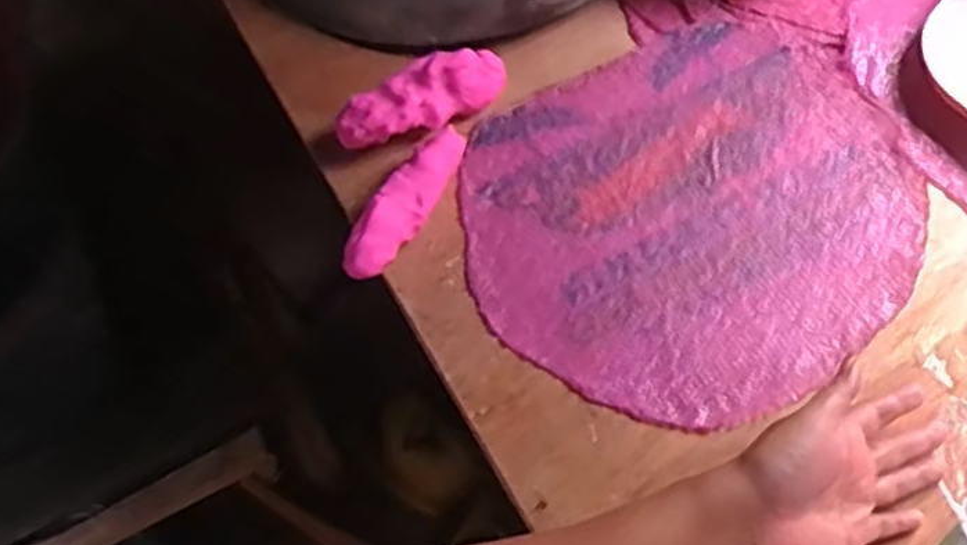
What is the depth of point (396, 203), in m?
0.620
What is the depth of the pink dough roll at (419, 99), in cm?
68.3
